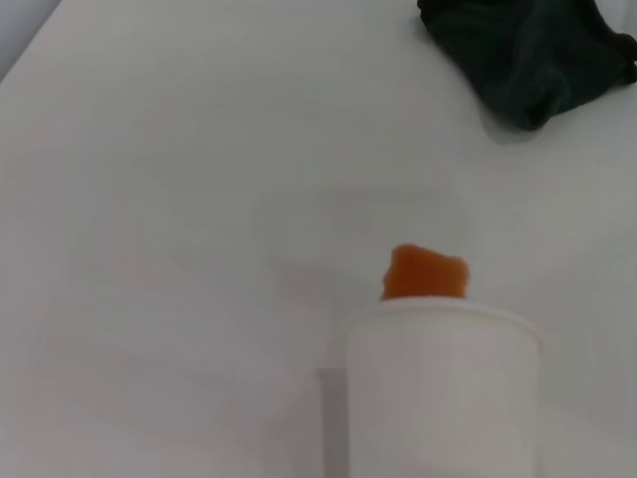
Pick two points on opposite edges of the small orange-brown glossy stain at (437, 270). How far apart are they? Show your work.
Actual size: about 3.6 cm
Opposite edges: (387, 272), (469, 270)
Apparent size = sqrt((469 - 387)^2 + (272 - 270)^2) = 82 px
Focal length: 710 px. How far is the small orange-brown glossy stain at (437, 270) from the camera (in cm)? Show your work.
Depth = focal length * actual size / apparent size = 710 * 3.6 / 82 = 31.2 cm
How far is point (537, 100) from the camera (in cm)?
34.8
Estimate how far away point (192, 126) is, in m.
0.402
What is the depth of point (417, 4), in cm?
42.0
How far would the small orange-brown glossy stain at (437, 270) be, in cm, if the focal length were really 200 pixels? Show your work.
Depth = focal length * actual size / apparent size = 200 * 3.6 / 82 = 8.8 cm
